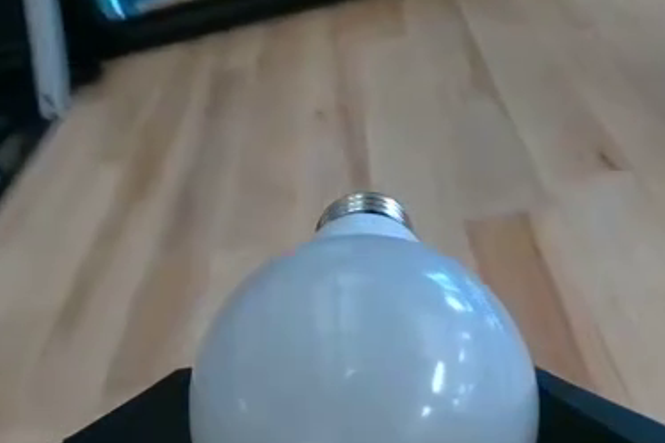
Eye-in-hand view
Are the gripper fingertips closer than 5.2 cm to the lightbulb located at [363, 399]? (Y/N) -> Y
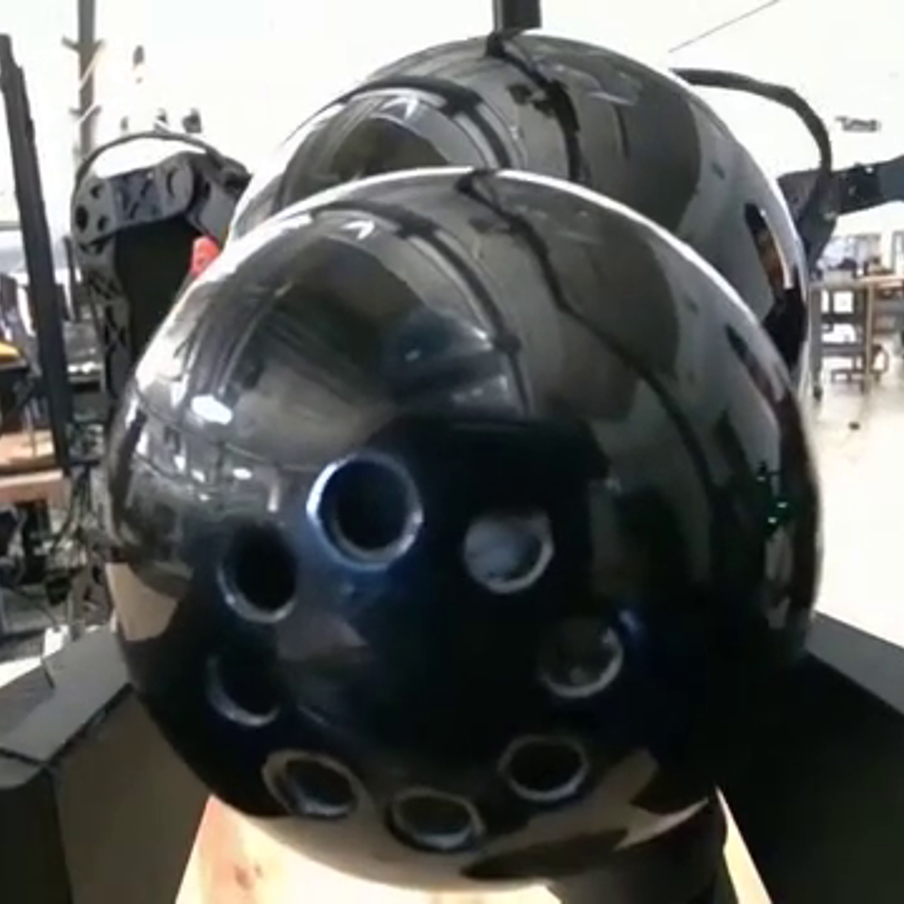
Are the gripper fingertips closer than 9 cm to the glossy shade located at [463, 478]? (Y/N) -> Y
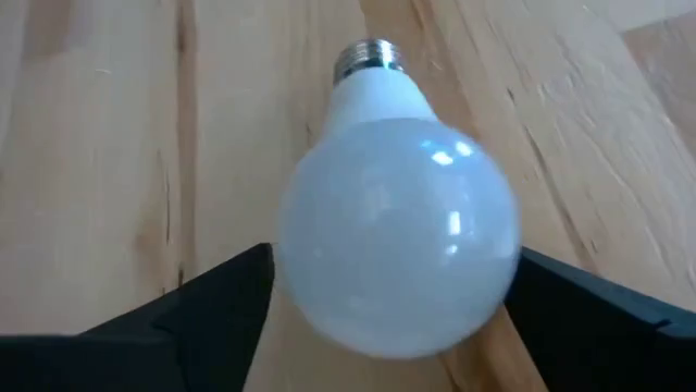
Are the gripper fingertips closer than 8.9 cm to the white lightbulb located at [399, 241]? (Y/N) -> Y
